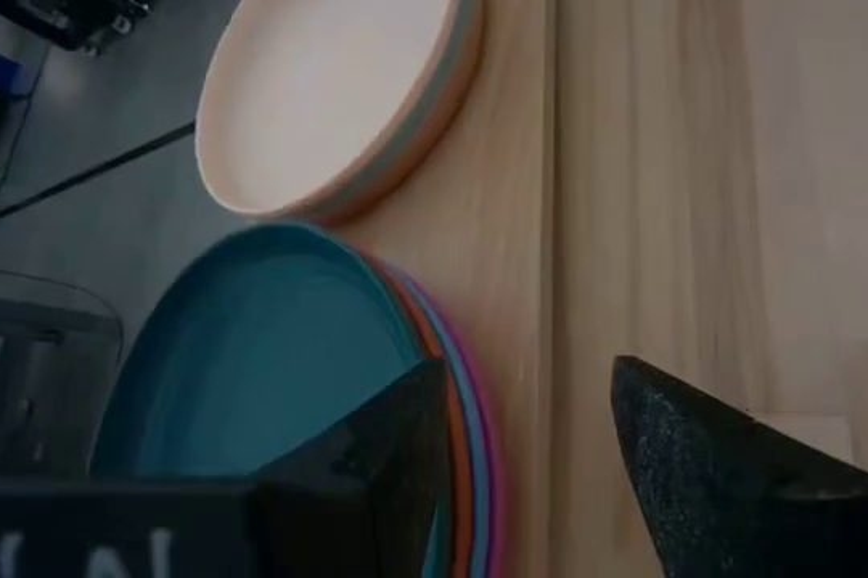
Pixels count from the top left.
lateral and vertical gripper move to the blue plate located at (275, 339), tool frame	Left: 99 mm, then down: 35 mm.
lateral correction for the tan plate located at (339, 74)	Left: 95 mm.
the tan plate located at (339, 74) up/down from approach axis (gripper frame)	Up: 72 mm.
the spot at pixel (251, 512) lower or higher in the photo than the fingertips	Lower.
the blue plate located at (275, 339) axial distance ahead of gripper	96 mm.
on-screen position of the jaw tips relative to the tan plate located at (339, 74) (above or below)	Below.
